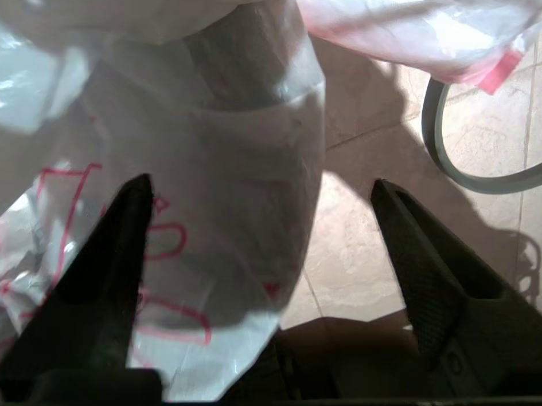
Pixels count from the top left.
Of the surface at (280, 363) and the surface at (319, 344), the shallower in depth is the surface at (280, 363).
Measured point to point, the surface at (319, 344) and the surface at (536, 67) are 47 centimetres apart.
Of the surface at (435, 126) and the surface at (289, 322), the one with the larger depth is the surface at (289, 322).
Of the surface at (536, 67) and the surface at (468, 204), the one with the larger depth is the surface at (468, 204).
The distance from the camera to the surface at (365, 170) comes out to 44 centimetres.
